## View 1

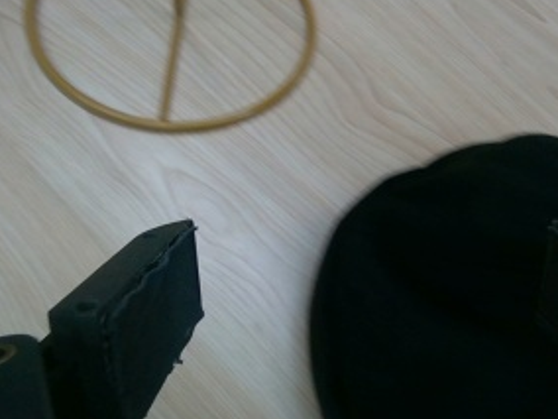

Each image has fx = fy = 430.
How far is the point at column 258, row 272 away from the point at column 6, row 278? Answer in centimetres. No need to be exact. Approximately 11 cm
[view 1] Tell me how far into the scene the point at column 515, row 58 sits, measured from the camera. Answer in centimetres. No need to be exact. Approximately 28 cm
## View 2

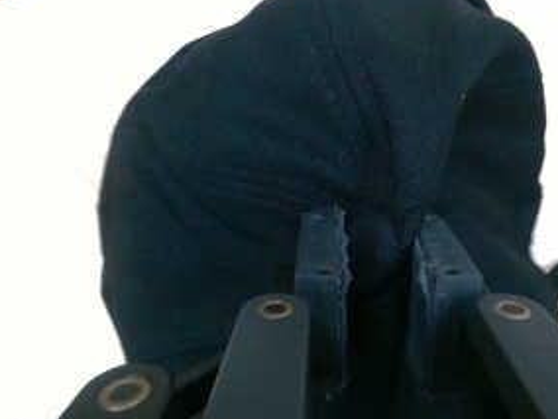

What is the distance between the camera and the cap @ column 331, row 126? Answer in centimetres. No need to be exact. Approximately 10 cm
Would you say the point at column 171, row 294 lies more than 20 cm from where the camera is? No
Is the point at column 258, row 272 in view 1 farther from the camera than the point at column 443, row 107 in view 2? Yes
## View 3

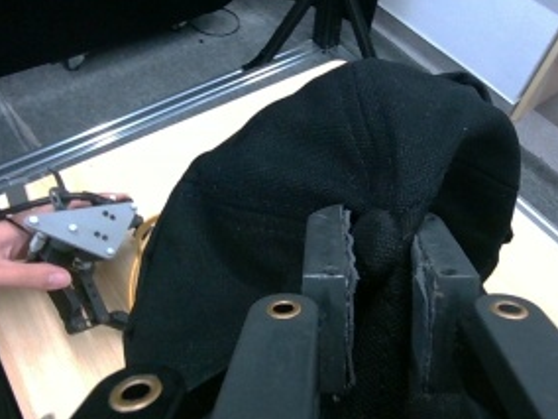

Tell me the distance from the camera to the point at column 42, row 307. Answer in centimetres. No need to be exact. Approximately 48 cm
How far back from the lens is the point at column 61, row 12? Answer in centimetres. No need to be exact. Approximately 143 cm
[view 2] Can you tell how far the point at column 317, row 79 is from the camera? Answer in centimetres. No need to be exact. Approximately 10 cm
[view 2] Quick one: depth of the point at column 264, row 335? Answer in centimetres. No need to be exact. Approximately 6 cm
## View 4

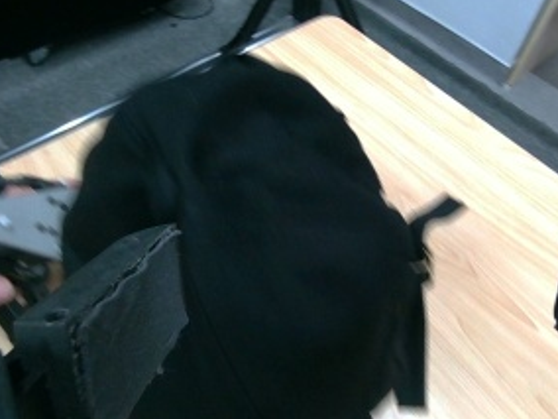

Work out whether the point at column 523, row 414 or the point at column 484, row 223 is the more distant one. The point at column 484, row 223
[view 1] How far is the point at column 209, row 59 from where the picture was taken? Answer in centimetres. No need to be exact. Approximately 25 cm
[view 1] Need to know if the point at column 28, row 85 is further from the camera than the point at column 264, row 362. Yes
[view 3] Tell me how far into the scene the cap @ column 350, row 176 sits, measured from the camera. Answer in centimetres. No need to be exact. Approximately 12 cm
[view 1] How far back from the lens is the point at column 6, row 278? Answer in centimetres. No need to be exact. Approximately 20 cm
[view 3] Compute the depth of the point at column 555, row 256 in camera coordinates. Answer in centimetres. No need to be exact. Approximately 52 cm
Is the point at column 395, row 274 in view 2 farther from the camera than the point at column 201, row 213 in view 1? No
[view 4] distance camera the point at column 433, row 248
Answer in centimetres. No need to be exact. Approximately 42 cm
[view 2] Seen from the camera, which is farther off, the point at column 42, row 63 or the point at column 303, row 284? The point at column 42, row 63
